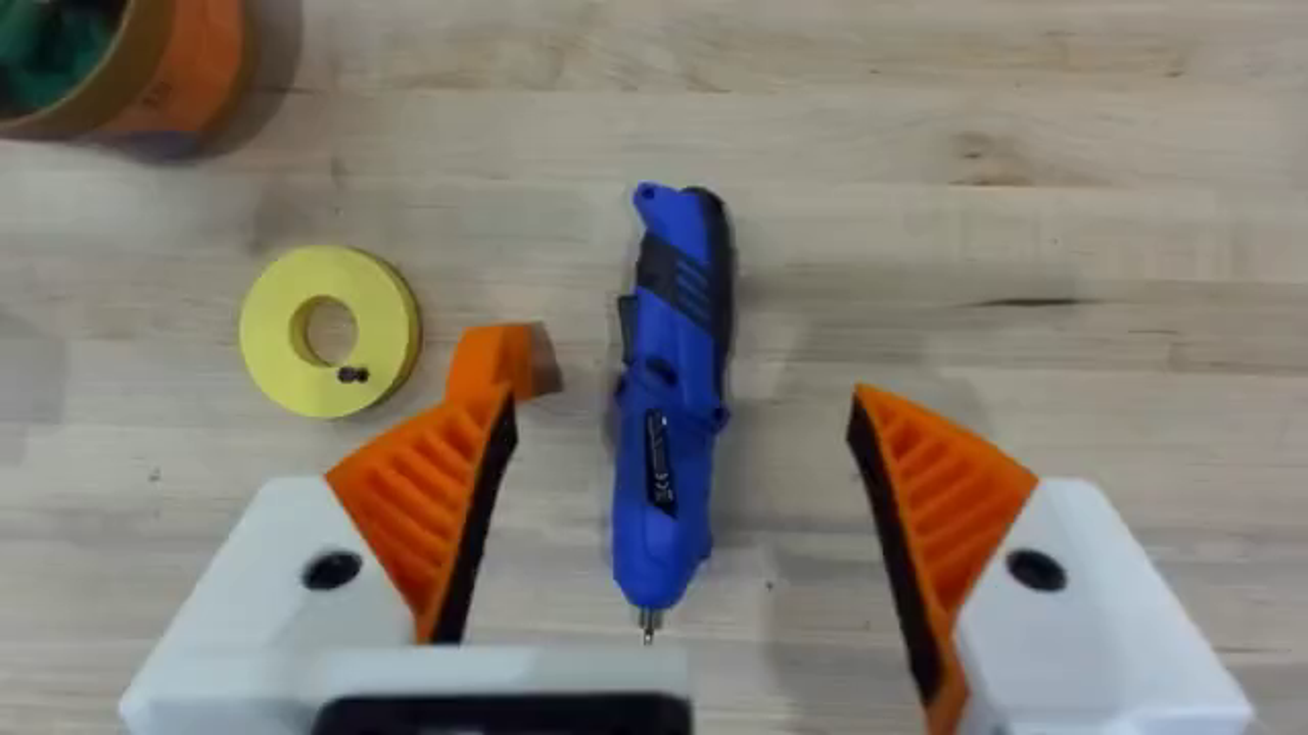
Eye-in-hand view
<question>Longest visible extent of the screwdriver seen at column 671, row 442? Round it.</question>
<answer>22 cm, roughly.</answer>
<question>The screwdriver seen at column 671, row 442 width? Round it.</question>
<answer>Maybe 5 cm.</answer>
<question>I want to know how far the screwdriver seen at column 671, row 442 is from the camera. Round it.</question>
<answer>Estimated at 35 cm.</answer>
